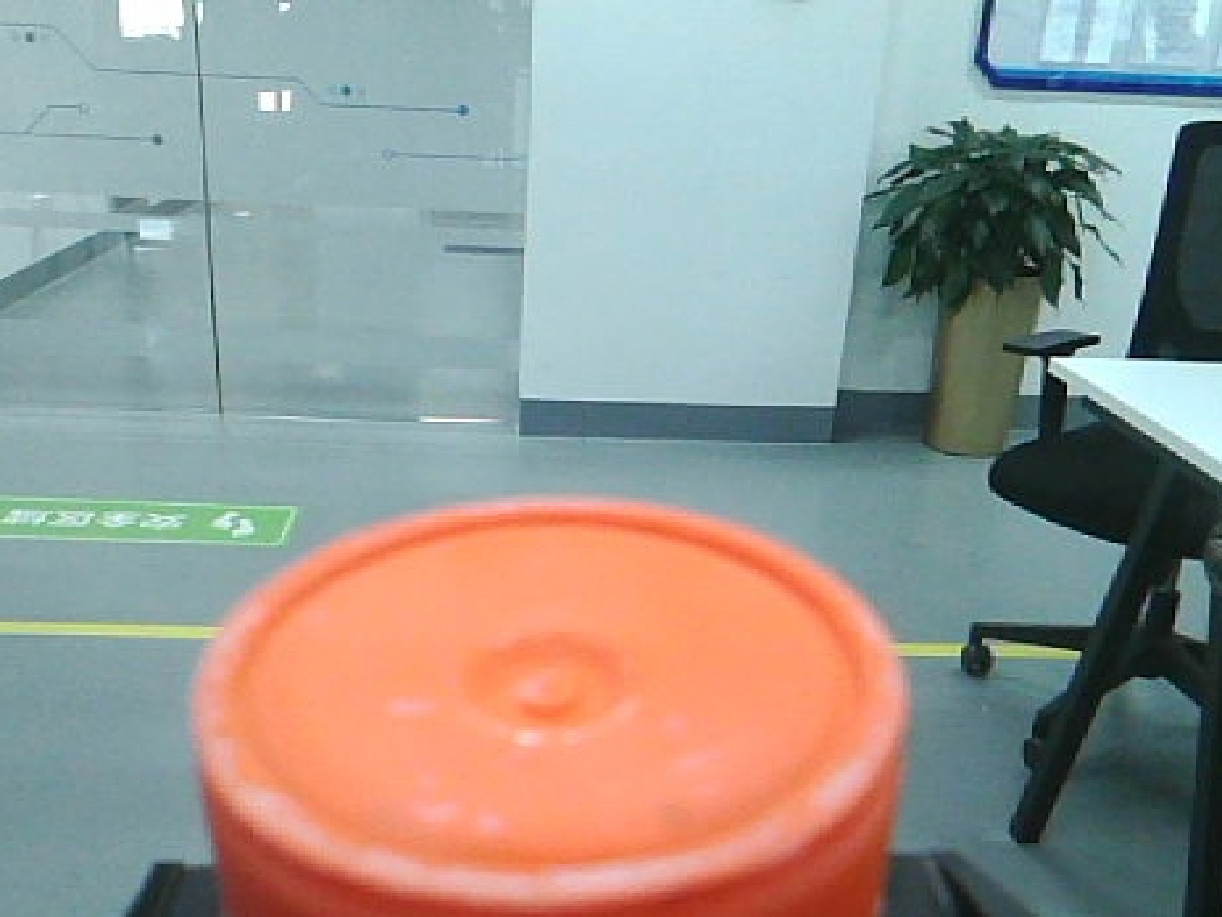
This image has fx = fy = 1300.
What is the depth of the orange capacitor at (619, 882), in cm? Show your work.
Physical size ~ 3.9 cm
Edges: (217, 882), (886, 882)
Apparent size = 886 - 217 = 669 px
Depth = focal length * physical size / apparent size = 1300 * 3.9 / 669 = 7.6 cm
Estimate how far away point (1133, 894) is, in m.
1.92
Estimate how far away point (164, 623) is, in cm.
264.9
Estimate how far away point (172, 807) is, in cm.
202.7
